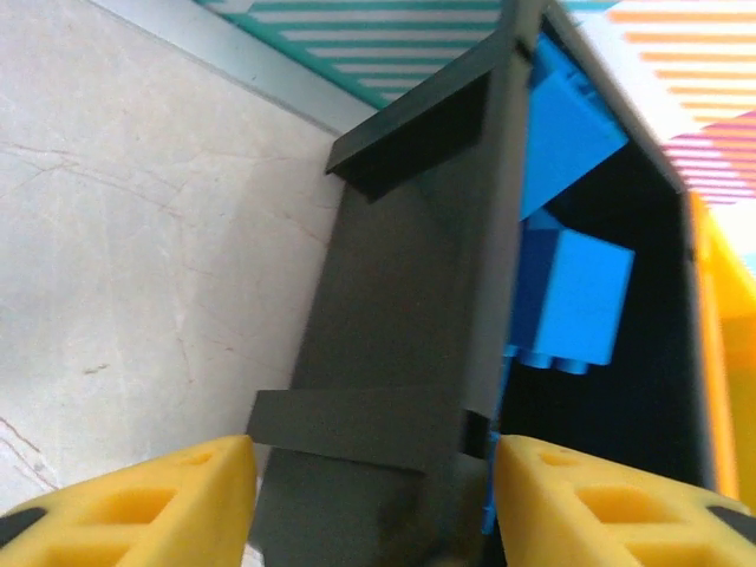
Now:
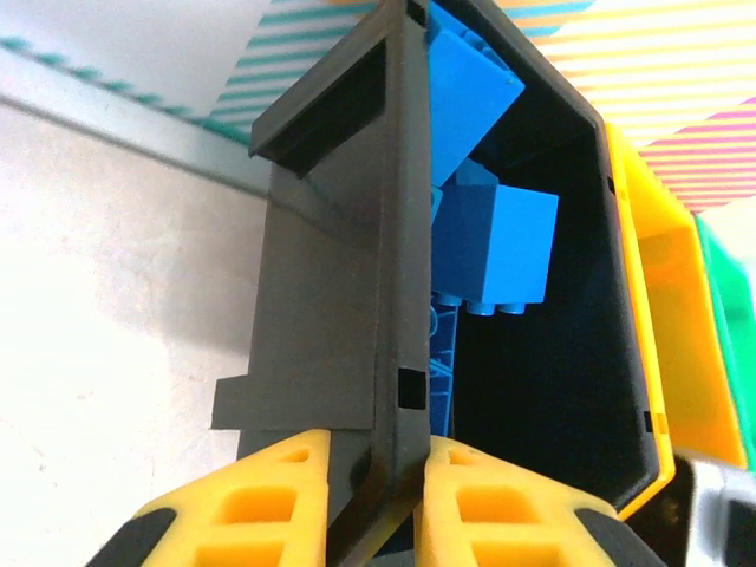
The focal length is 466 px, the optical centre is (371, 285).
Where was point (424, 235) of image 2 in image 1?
moved
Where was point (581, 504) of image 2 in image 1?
on the gripper
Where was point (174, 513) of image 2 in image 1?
on the gripper
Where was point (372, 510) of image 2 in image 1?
on the gripper
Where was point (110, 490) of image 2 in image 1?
hidden
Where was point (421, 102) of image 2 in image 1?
moved
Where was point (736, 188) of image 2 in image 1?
out of view
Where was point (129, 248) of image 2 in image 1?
[152, 172]
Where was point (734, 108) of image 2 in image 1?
out of view
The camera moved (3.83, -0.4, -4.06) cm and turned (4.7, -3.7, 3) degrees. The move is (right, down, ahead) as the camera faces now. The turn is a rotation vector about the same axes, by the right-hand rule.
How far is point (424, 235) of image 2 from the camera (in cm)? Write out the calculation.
Same point in image 1: it moved, so can't triangulate
Depth by eye ~ 9.4 cm
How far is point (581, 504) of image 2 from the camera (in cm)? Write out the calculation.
Same point in image 1: it moves with the camera, so can't triangulate
Depth by eye ~ 6.3 cm
